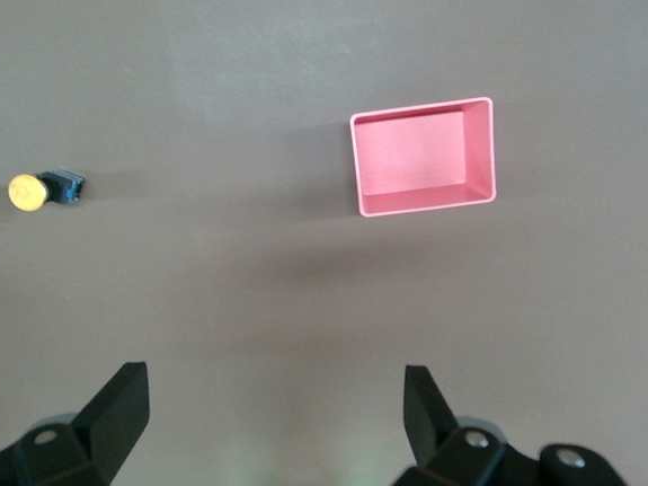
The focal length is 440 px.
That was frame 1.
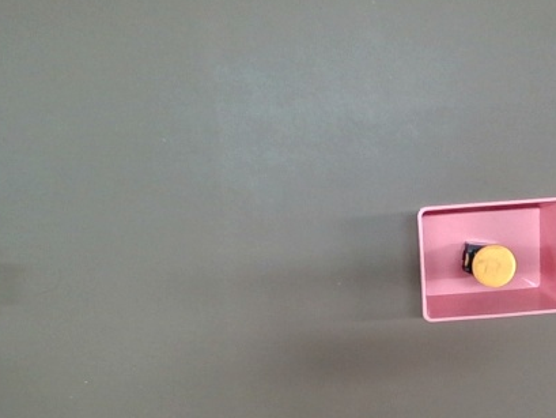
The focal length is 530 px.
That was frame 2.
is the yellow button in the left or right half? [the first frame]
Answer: left
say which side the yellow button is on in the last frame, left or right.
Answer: right
